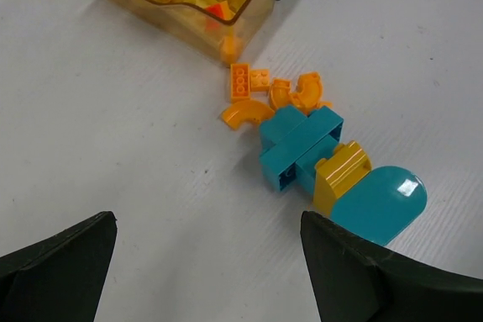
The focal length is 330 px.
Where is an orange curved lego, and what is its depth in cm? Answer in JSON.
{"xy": [254, 111], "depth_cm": 27.0}
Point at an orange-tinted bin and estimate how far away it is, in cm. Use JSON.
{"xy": [171, 3], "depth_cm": 24.2}
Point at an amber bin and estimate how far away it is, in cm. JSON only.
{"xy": [185, 20], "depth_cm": 25.6}
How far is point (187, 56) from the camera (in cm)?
29.2
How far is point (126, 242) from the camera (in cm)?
26.0
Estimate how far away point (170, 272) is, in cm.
25.3
